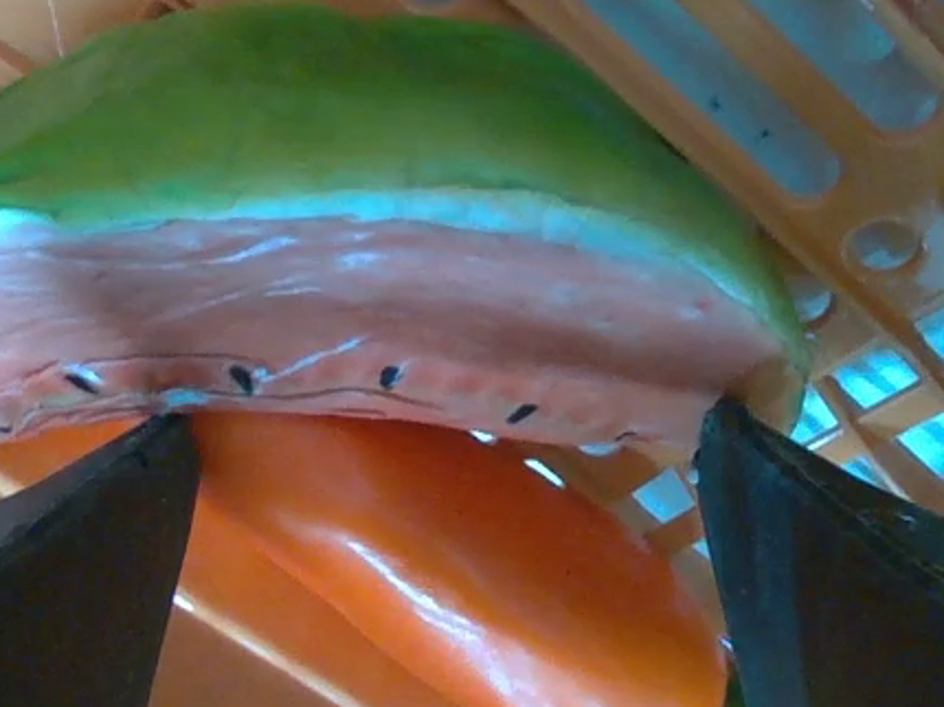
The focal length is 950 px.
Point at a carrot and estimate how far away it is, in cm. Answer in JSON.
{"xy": [495, 580], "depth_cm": 13.3}
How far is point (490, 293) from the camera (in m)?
0.113
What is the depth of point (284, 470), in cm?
13.5
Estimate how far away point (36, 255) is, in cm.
10.6
